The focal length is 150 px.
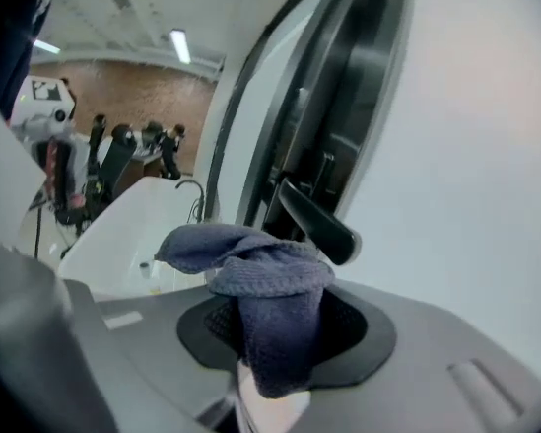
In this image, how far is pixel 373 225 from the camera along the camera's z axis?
12.4 centimetres

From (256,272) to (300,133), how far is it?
176 millimetres

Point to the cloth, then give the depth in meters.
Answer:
(267, 301), 0.071 meters

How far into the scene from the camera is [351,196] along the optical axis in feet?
0.48

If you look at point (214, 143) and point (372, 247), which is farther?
point (214, 143)

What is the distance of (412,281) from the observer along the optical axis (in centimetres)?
8.6

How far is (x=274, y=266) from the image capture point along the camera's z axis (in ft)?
0.26

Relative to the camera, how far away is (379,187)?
0.12 meters

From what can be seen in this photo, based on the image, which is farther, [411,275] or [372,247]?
[372,247]

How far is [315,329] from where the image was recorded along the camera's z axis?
7.0cm

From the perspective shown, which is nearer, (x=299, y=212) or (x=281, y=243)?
(x=281, y=243)

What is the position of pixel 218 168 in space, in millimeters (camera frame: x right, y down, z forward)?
(-661, -593, 1769)

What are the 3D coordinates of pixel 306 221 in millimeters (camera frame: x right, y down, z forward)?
(30, 4, 121)

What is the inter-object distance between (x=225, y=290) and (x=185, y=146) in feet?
13.69

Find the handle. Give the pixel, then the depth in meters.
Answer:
(315, 219), 0.114 meters

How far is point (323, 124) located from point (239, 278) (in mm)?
194

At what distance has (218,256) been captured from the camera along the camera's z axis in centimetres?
10.1

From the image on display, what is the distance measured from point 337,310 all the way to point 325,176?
0.14 metres

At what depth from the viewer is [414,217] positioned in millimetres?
90
